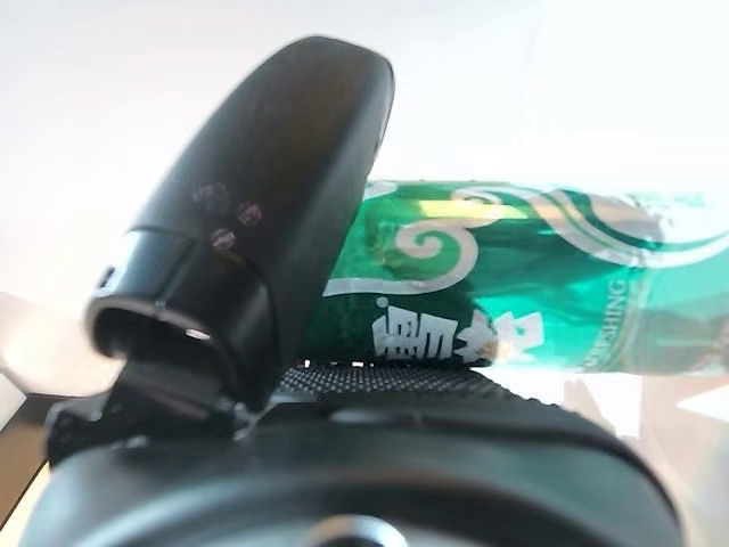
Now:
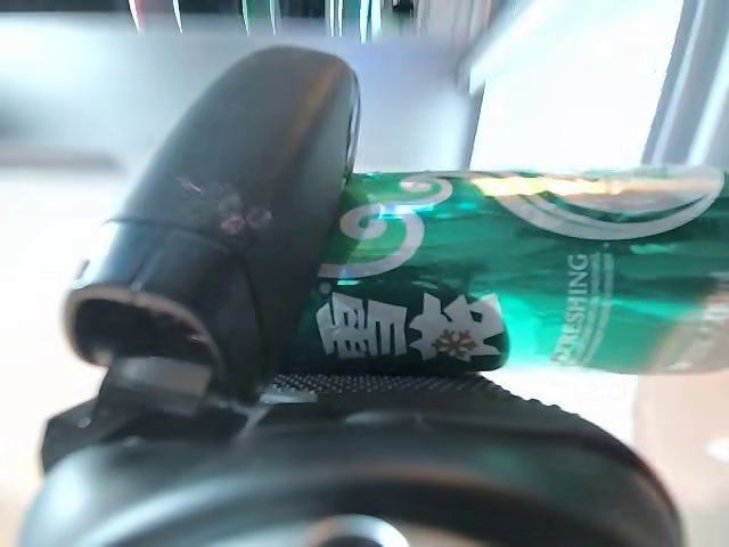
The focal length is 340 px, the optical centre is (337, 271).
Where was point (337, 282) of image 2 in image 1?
moved
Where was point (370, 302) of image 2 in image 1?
moved
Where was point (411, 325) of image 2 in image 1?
moved
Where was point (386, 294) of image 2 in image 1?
moved
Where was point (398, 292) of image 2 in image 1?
moved
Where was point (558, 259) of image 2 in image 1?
moved
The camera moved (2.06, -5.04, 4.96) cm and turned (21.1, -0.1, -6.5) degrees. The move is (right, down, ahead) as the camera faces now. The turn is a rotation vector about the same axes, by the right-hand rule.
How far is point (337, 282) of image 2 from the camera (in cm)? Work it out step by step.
Same point in image 1: it moved, so can't triangulate
Depth by eye ~ 7.6 cm
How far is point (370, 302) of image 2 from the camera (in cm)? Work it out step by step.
Same point in image 1: it moved, so can't triangulate
Depth by eye ~ 7.5 cm
